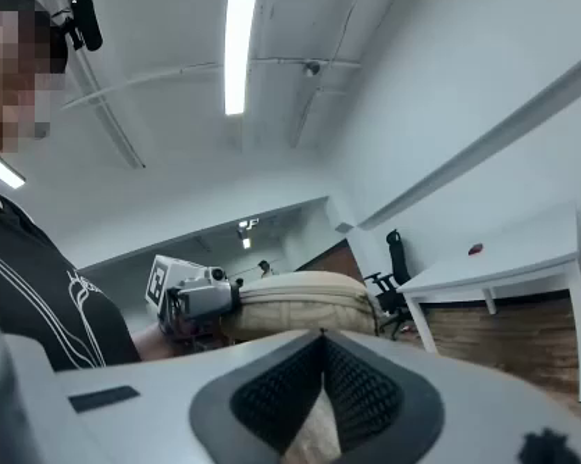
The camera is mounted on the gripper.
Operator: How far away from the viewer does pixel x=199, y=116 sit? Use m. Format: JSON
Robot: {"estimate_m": 2.48}
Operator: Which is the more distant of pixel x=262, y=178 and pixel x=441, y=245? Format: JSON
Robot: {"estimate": "pixel x=262, y=178"}
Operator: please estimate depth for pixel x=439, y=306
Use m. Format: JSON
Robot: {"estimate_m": 2.12}
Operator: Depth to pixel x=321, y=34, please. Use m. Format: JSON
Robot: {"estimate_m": 1.69}
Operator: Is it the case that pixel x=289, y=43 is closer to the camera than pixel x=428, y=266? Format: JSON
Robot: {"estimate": true}
